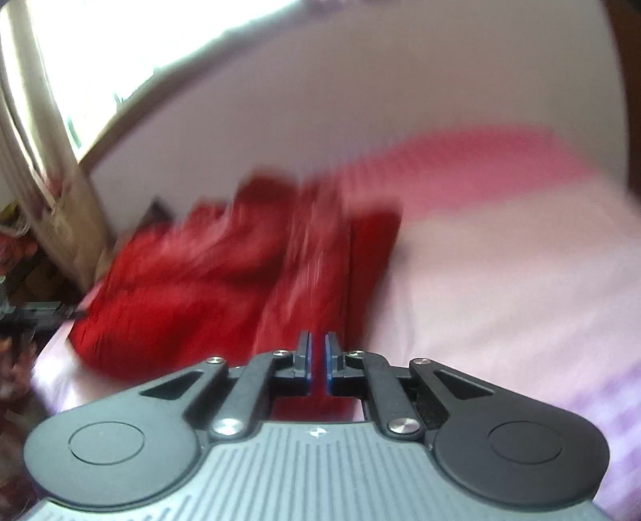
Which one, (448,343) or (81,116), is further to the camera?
(81,116)

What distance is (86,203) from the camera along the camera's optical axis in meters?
0.899

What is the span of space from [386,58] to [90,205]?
3.625 ft

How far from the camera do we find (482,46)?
0.380 meters

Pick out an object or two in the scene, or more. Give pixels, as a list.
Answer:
- red garment (192, 289)

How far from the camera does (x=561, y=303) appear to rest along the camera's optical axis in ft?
0.627

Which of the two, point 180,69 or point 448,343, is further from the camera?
point 180,69

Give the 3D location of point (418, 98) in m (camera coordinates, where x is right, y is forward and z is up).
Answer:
(0.198, 0.497, 0.329)

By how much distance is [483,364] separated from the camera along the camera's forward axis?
0.189 metres

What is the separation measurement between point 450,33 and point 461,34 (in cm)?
2.2

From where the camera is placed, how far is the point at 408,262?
1.037 ft

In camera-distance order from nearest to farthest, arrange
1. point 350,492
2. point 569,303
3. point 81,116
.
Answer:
point 350,492, point 569,303, point 81,116

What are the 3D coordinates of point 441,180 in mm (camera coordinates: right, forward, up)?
(188, 415, 132)

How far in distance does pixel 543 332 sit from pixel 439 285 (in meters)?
0.111

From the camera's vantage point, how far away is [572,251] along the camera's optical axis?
222mm

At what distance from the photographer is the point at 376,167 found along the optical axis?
547mm

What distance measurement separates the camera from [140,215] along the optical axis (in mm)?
890

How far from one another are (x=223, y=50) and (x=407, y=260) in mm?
610
